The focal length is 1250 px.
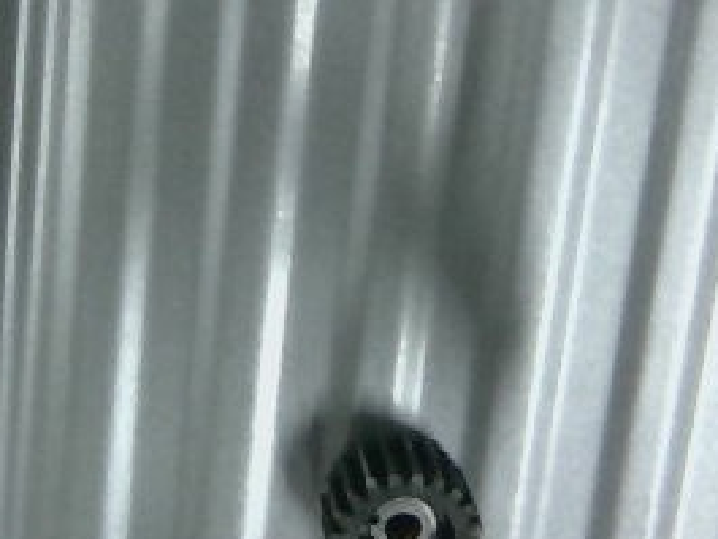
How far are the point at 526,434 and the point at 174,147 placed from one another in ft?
0.213

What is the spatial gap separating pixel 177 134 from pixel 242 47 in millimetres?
15

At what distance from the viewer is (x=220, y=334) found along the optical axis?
17.7 cm

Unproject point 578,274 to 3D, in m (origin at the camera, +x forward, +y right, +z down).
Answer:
(0.178, 0.030, 0.001)

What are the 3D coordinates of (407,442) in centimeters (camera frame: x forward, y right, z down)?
(18.1, 0.7, 2.4)

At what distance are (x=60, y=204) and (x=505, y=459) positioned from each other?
73mm

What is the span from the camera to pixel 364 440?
18.4 centimetres

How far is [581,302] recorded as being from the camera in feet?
0.588

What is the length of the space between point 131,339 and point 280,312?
2.1 centimetres

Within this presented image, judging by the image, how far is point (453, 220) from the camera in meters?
0.174

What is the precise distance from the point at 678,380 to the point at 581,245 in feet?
0.081

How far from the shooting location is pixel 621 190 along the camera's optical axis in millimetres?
175

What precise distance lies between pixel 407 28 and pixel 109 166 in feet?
0.146

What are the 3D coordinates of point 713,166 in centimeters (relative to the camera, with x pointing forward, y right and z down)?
(17.4, 4.8, -1.4)

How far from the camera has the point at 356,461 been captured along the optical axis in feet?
0.596

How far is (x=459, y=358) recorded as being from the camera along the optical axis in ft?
0.593

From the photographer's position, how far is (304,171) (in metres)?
0.171

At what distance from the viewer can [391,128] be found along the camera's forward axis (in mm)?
170
